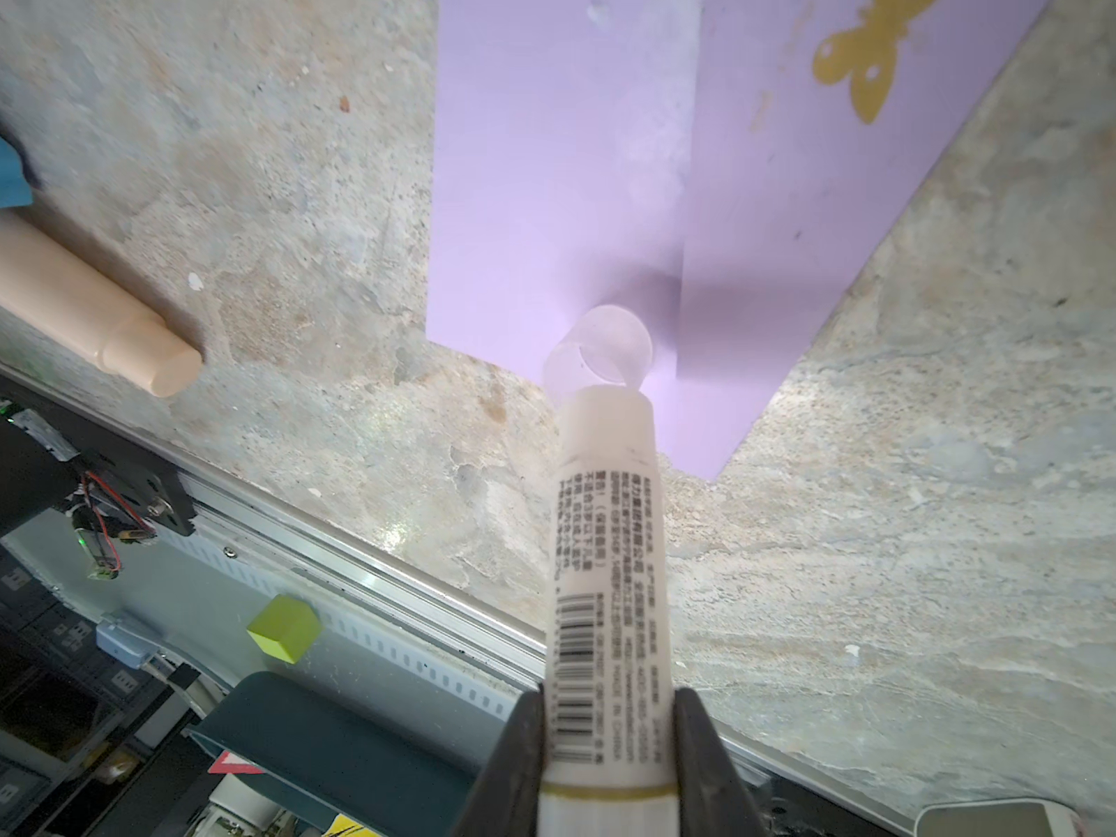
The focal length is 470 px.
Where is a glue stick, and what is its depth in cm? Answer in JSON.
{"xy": [609, 774], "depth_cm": 7.4}
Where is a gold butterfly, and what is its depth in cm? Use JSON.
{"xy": [860, 54], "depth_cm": 8.9}
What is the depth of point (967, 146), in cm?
9.4
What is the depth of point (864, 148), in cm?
9.7
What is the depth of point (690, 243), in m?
0.12
